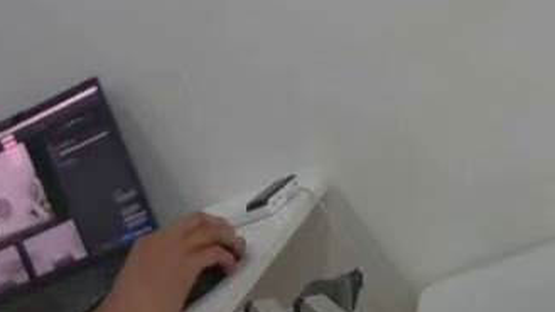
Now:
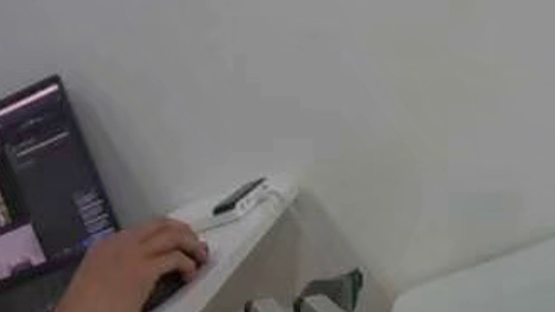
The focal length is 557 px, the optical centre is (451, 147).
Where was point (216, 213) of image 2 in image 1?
[250, 209]
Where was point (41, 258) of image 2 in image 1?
[83, 253]
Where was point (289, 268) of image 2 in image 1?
[319, 263]
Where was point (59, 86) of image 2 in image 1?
[98, 88]
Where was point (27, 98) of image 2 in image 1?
[68, 100]
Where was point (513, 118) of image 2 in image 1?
[537, 115]
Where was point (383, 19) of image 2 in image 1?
[409, 19]
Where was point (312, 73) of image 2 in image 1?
[340, 73]
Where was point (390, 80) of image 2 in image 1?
[416, 78]
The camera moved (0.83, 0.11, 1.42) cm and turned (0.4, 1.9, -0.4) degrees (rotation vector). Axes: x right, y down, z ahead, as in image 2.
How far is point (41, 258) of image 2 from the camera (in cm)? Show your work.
In image 1: (83, 253)
Lens distortion: too large to triangulate
Depth by eye ~ 75.0 cm
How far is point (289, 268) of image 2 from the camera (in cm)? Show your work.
In image 1: (319, 263)
Lens distortion: small
Corrected for the turn = (319, 263) rotated by (-0.4, -1.9, 0.4) degrees = (298, 267)
Shift in x = 298 - 289 = 9 px, too small to triangulate
Depth by eye ~ 78.3 cm
